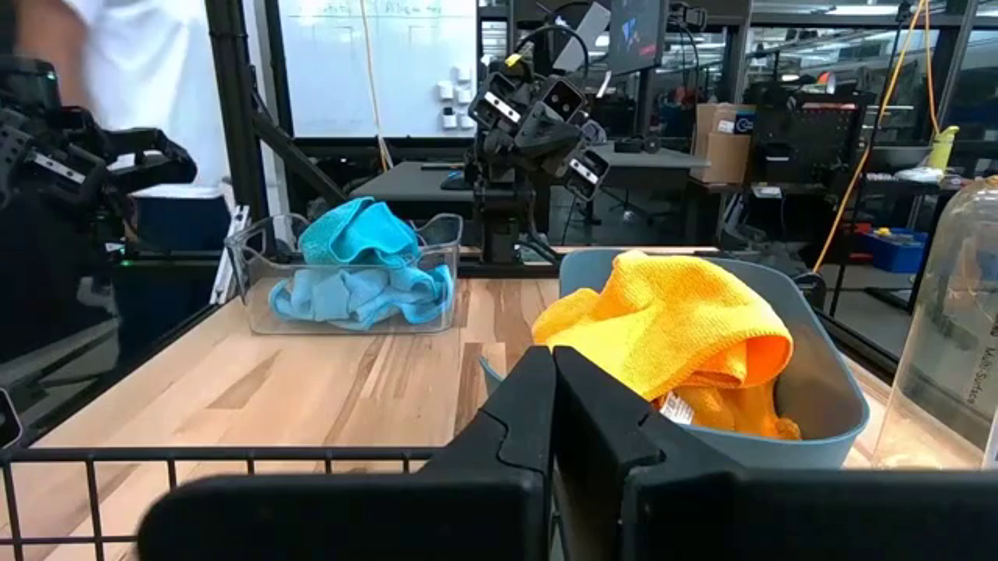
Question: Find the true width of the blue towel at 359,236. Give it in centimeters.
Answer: 12.0 centimeters

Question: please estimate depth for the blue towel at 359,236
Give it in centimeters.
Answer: 56.2 centimeters

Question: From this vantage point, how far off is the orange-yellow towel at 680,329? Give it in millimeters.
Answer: 295 millimeters

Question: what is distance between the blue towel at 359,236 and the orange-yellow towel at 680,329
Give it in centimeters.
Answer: 38.5 centimeters

